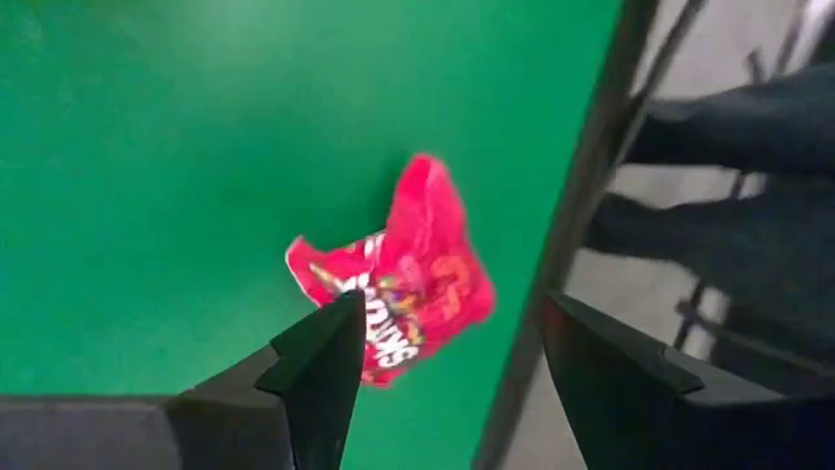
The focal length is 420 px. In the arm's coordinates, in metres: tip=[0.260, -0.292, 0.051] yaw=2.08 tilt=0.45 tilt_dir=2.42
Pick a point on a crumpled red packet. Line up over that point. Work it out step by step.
Crumpled red packet: pixel (390, 282)
Where the gripper would land: (406, 276)
Gap right in the picture: about -0.005 m
Gap up in the picture: about -0.002 m
Picture right, in the arm's axes = (cos(yaw), sin(yaw)) = (cos(2.08), sin(2.08)) = (-0.487, 0.873)
Picture up, in the arm's axes = (-sin(yaw), cos(yaw)) = (-0.873, -0.487)
Move = gap right * picture right + gap up * picture up = -0.005 * (-0.487, 0.873) + (-0.002) * (-0.873, -0.487) = (0.004, -0.003) m
Target = tip + move = (0.260, -0.292) + (0.004, -0.003) = (0.264, -0.295) m
Length of the move = sqrt(0.004^2 + (-0.003)^2) = 0.005 m
Already lined up (within 0.02 m)? 0.005 < 0.02, so yes
